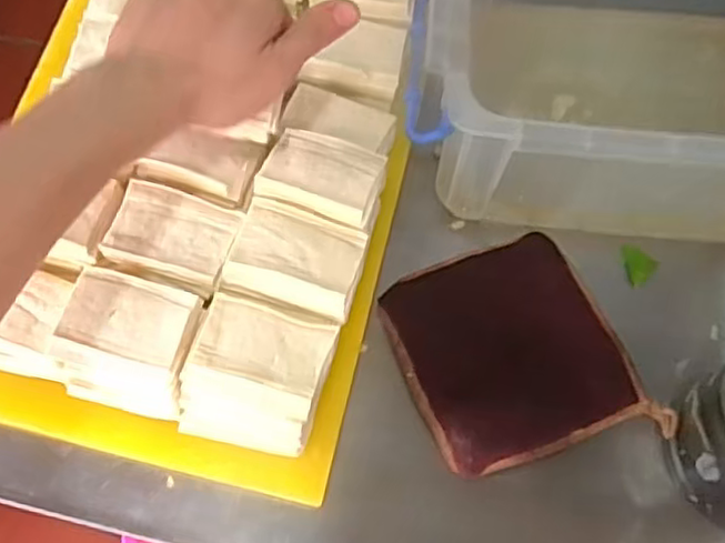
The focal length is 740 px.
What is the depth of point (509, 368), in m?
0.49
